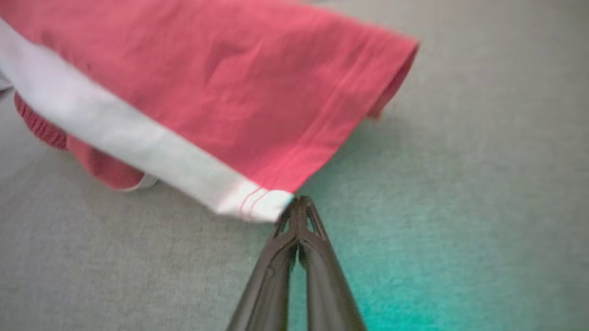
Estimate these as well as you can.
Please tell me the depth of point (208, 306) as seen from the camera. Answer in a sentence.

The range from the camera to point (208, 306) is 11.1 centimetres.

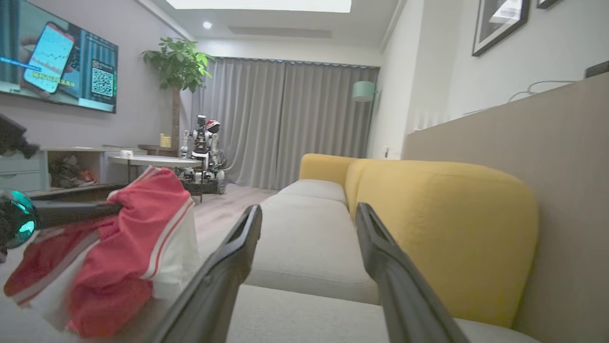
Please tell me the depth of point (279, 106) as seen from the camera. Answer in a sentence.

The range from the camera to point (279, 106) is 385.8 centimetres.

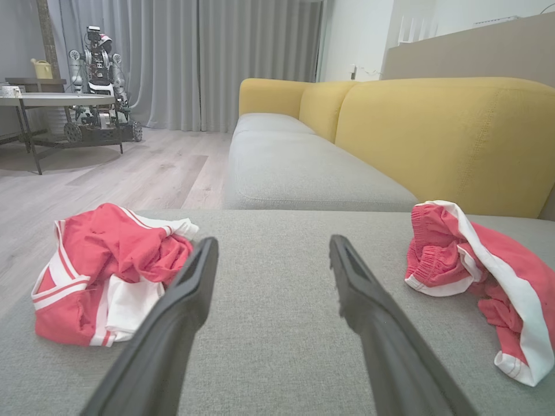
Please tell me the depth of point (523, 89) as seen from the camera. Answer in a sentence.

The range from the camera to point (523, 89) is 69.5 centimetres.

